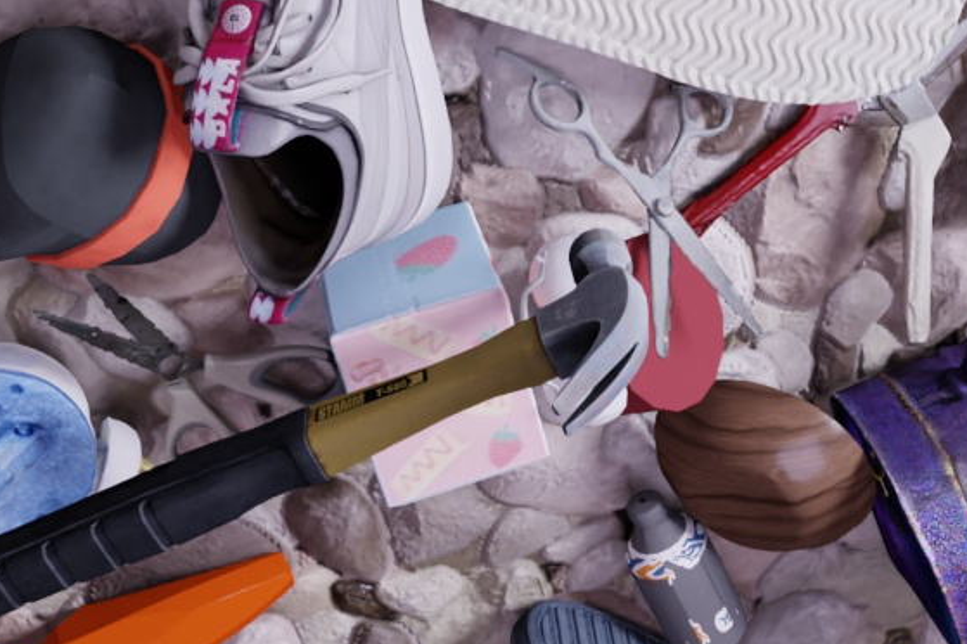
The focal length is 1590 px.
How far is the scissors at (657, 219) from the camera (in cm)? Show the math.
Edges: (502, 48), (664, 354)
True size parallel to the image plane ≈ 15.5 cm
Apparent size = √((664 - 502)² + (354 - 48)²) = 346 px
Distance = focal length · true size / apparent size = 1590 · 15.5 / 346 = 71.2 cm
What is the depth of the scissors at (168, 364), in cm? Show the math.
Edges: (30, 311), (316, 401)
True size parallel to the image plane ≈ 13.6 cm
Apparent size = √((316 - 30)² + (401 - 311)²) = 300 px
Distance = focal length · true size / apparent size = 1590 · 13.6 / 300 = 72.1 cm
